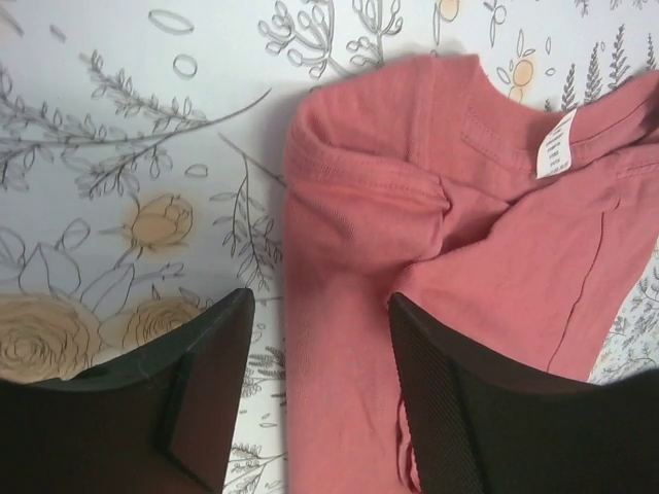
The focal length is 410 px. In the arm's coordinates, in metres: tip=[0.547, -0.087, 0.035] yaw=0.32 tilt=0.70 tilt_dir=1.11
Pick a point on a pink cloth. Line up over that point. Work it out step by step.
Pink cloth: pixel (417, 198)
Going straight down, the gripper lands at: (307, 290)
Error right in the image ≈ 0.042 m
Error up in the image ≈ 0.034 m
Image right, in the arm's axes = (cos(yaw), sin(yaw)) = (cos(0.32), sin(0.32)) = (0.949, 0.315)
Image up, in the arm's axes = (-sin(yaw), cos(yaw)) = (-0.315, 0.949)
Move = error right × image right + error up × image up = 0.042 × (0.949, 0.315) + 0.034 × (-0.315, 0.949) = (0.029, 0.045) m
Goal = tip + move = (0.547, -0.087) + (0.029, 0.045) = (0.576, -0.042) m
Length of the move = √(0.029² + 0.045²) = 0.054 m
Lined up before moving (within 0.02 m)? 0.054 ≥ 0.02, so no
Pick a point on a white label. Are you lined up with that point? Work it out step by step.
White label: pixel (554, 154)
Going straight down, the gripper lands at: (307, 290)
Error right in the image ≈ 0.135 m
Error up in the image ≈ 0.042 m
Image right, in the arm's axes = (cos(yaw), sin(yaw)) = (cos(0.32), sin(0.32)) = (0.949, 0.315)
Image up, in the arm's axes = (-sin(yaw), cos(yaw)) = (-0.315, 0.949)
Move = error right × image right + error up × image up = 0.135 × (0.949, 0.315) + 0.042 × (-0.315, 0.949) = (0.115, 0.082) m
Goal = tip + move = (0.547, -0.087) + (0.115, 0.082) = (0.662, -0.005) m
Length of the move = √(0.115² + 0.082²) = 0.141 m
Lined up (within 0.02 m)? 0.141 ≥ 0.02, so no
